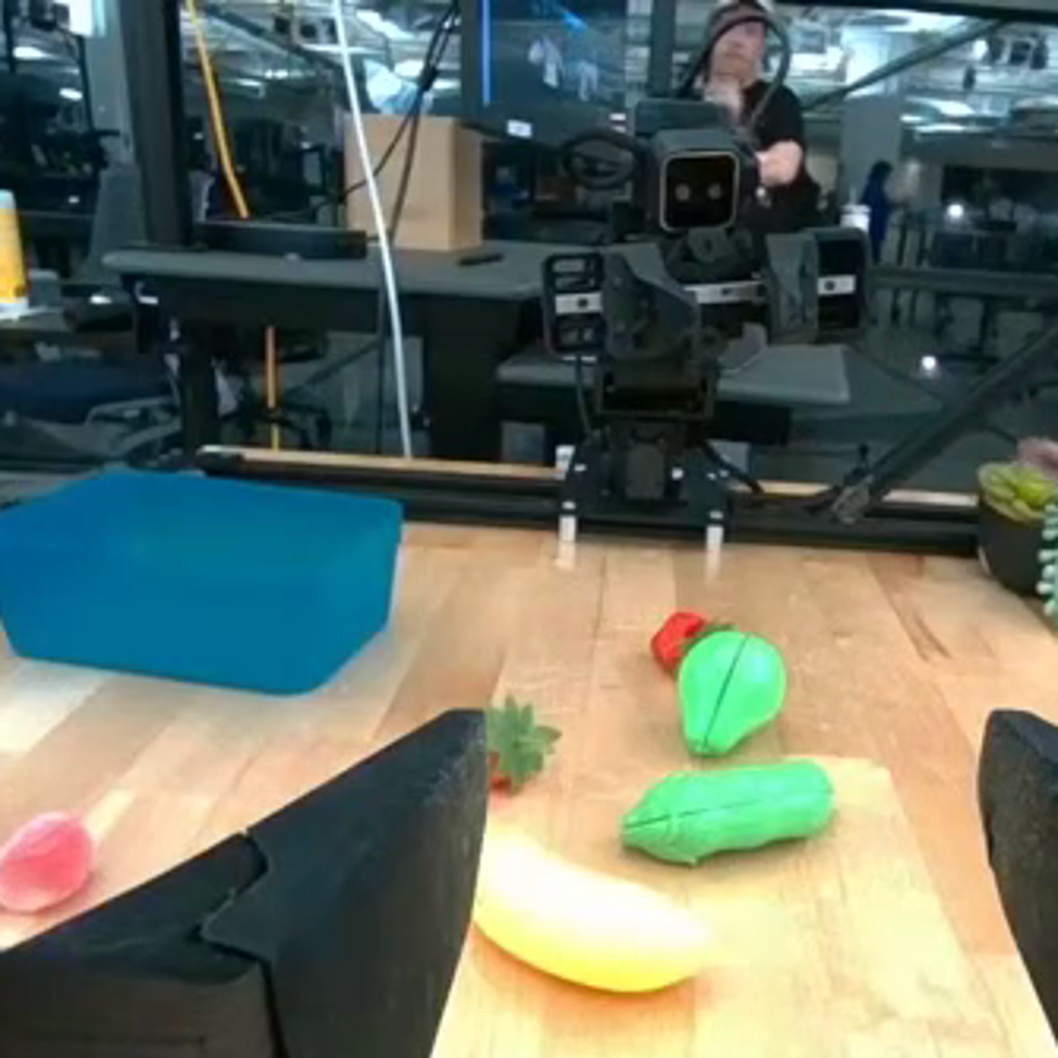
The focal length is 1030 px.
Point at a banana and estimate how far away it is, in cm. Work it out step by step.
Position in the image: (570, 917)
Opposite edges: (562, 978), (604, 876)
Span in pixels = √((604 − 562)² + (978 − 876)²) = 110 px
Actual span ≈ 3.3 cm
Depth = focal length × actual span ÷ span in pixels = 1030 × 3.3 ÷ 110 = 30.9 cm
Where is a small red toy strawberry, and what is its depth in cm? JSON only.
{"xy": [522, 740], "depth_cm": 42.8}
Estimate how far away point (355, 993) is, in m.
0.071
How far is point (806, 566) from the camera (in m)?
0.724
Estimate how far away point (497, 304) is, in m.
1.033
